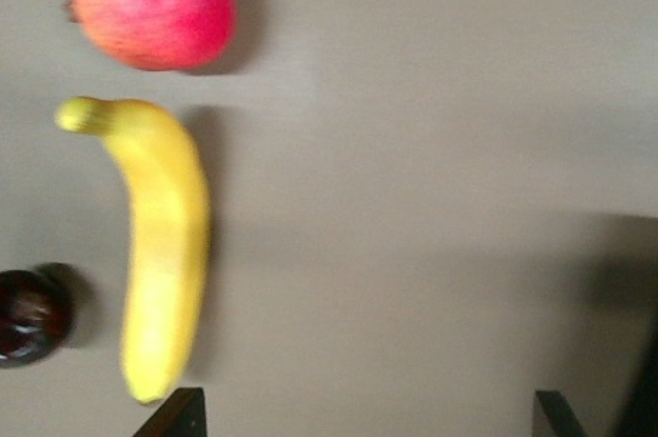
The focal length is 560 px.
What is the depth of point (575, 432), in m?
0.12
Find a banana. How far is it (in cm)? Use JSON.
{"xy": [163, 249], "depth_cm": 32.5}
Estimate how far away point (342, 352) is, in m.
0.37
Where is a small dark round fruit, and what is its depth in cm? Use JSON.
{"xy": [13, 319], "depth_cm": 32.6}
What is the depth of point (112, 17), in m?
0.27
